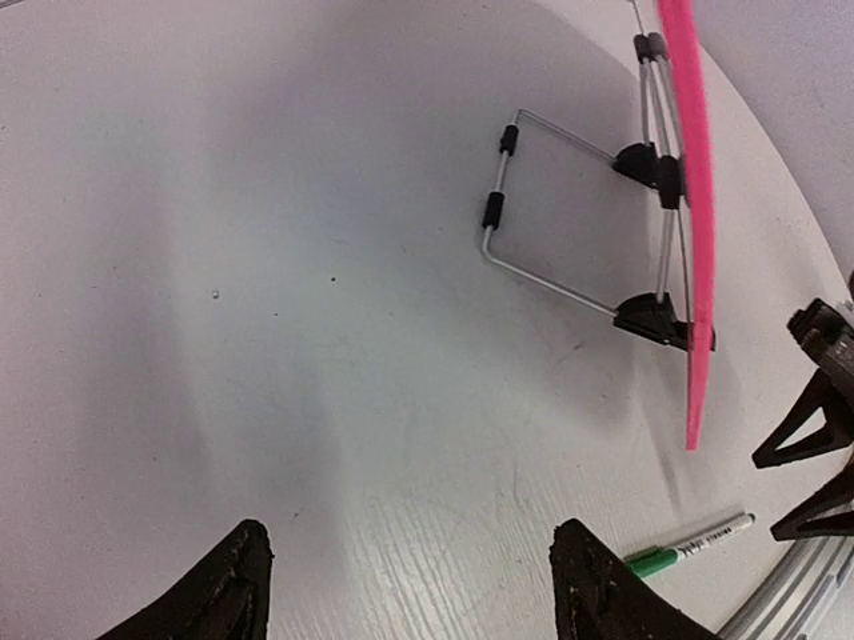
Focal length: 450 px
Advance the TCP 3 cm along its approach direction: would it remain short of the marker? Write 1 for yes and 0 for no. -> 1
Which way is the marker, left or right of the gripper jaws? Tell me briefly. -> Right, judging by the image.
